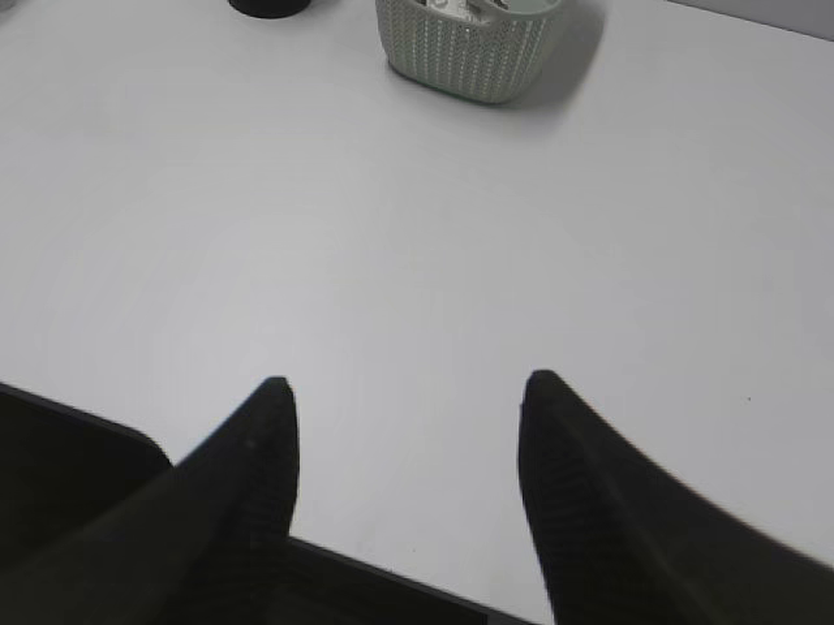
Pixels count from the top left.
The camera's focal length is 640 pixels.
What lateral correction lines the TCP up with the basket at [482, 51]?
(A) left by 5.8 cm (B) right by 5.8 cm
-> (B) right by 5.8 cm
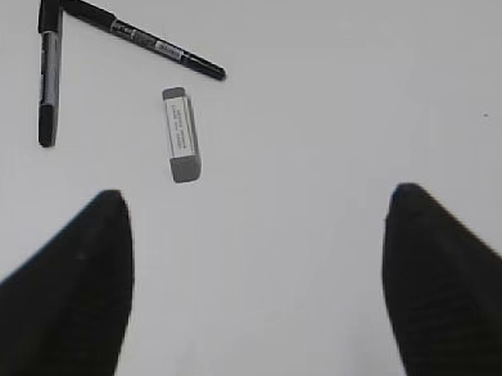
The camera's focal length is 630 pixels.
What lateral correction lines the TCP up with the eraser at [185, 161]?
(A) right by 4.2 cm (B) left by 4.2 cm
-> (B) left by 4.2 cm
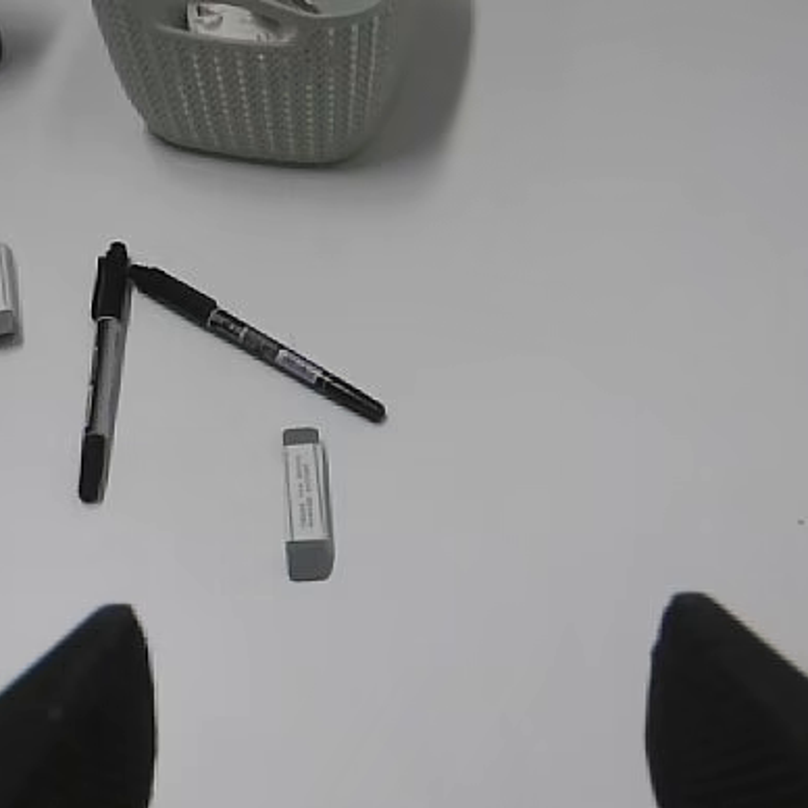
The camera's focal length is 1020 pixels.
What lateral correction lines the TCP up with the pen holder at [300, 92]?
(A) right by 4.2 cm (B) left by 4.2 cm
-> (B) left by 4.2 cm
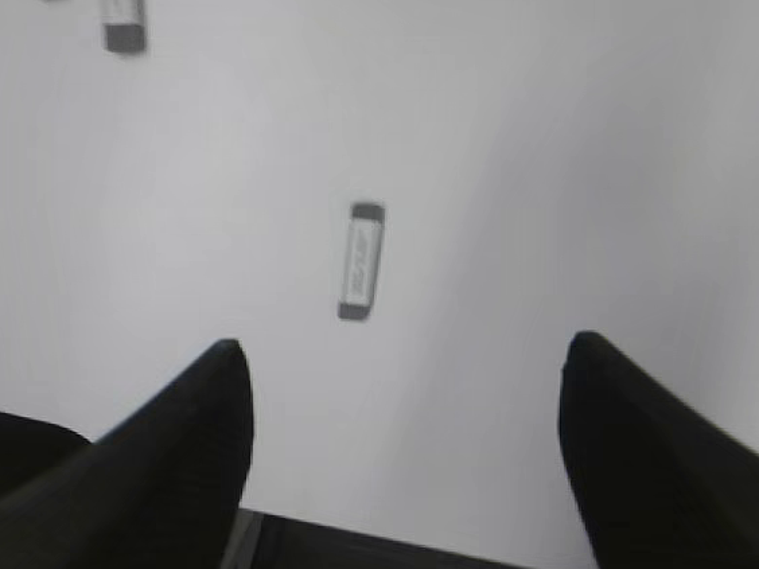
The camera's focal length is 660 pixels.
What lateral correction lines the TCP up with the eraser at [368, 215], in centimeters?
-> left by 1.8 cm
